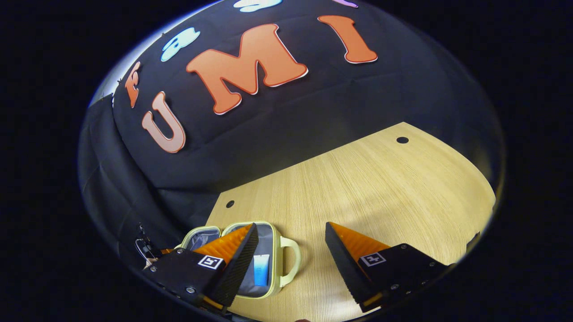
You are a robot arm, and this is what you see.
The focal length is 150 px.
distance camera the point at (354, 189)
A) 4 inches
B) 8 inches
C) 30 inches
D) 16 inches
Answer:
D
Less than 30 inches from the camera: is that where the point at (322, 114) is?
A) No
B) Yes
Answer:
B
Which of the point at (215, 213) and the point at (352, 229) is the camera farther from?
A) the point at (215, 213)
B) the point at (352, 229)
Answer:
A
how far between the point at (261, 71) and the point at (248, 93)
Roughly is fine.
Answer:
4 inches.
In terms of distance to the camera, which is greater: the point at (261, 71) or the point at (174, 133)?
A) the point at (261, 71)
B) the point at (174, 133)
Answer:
B
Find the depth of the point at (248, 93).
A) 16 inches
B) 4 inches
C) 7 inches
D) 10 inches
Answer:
A
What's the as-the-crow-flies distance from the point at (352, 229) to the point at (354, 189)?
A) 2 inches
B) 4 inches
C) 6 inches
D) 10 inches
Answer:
C
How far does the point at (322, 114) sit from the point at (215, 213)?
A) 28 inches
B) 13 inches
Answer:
A
